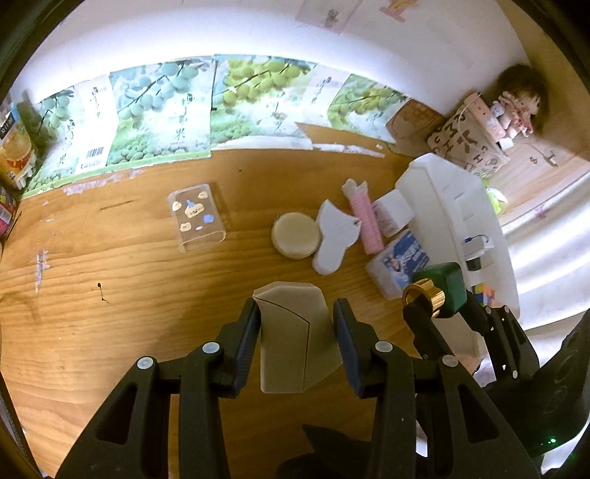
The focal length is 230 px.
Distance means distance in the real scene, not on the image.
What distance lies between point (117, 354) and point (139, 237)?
0.418ft

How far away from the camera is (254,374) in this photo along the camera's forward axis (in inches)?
7.64

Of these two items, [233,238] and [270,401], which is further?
[233,238]

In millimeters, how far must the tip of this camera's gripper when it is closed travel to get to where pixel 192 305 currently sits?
124

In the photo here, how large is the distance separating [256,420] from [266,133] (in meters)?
0.365

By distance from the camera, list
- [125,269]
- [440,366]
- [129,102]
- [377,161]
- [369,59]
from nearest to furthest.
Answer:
[440,366], [125,269], [129,102], [369,59], [377,161]

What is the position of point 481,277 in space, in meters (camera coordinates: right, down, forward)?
(0.403, 0.068, 0.368)

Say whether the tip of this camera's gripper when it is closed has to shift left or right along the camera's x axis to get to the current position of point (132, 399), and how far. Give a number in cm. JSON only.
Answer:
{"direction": "left", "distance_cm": 5.4}

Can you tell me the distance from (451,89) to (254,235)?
50.9 centimetres

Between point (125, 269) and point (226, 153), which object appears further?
point (226, 153)

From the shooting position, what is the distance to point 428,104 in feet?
1.202

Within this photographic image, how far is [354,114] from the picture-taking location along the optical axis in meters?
0.384

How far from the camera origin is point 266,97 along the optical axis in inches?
12.12

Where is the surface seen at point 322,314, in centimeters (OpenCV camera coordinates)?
(1.3, 3.3, 10.5)

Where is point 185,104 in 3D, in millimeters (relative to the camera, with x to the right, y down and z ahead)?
(-167, -216, 264)

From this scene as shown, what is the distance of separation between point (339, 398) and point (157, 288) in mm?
226

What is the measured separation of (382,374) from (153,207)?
259 millimetres

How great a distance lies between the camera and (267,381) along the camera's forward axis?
0.100 metres

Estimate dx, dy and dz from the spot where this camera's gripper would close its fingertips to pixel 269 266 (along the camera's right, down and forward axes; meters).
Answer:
(-0.028, -0.013, 0.109)

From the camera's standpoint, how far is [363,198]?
0.941ft

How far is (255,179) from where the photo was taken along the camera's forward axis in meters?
0.272

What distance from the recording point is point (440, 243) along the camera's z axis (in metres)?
0.262

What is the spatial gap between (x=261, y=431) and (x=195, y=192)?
25.6cm

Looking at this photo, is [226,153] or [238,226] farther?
[226,153]

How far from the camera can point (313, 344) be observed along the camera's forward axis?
10.4 cm

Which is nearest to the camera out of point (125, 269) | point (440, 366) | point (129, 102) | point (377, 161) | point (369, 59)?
point (440, 366)

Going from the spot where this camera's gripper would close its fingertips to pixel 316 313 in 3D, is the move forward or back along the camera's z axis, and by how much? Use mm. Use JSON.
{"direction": "back", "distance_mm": 26}
